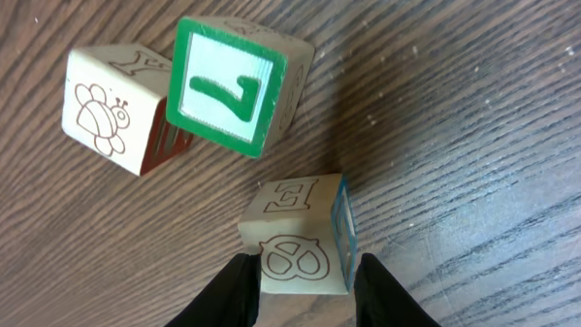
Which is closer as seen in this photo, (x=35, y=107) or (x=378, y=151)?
(x=378, y=151)

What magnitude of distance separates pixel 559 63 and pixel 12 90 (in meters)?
0.208

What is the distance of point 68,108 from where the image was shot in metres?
0.098

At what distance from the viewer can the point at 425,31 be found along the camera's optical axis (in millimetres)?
89

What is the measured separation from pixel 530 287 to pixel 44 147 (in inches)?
8.50

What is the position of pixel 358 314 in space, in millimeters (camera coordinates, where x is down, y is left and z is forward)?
(45, -20, 93)

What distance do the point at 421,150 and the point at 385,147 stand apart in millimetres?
12

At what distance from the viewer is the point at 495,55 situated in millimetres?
87

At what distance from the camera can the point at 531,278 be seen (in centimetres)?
11.0

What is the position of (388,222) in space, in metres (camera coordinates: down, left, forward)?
(0.022, -0.037, 0.117)

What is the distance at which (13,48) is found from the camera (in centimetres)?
13.4

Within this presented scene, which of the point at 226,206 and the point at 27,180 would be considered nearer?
the point at 226,206

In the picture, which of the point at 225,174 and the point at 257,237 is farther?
the point at 225,174

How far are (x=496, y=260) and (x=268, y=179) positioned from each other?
8.9cm

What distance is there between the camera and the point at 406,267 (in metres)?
0.123

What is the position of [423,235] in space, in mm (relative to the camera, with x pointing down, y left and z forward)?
(27, -49, 116)

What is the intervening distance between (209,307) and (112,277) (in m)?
0.148

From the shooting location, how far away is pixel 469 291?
12.0 cm

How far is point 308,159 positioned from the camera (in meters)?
0.116

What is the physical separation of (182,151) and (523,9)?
0.122m

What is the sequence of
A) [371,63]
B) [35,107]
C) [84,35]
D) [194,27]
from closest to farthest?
1. [194,27]
2. [371,63]
3. [84,35]
4. [35,107]

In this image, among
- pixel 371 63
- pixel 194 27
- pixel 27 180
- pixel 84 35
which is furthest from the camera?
pixel 27 180

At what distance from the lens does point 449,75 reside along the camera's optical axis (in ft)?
0.302
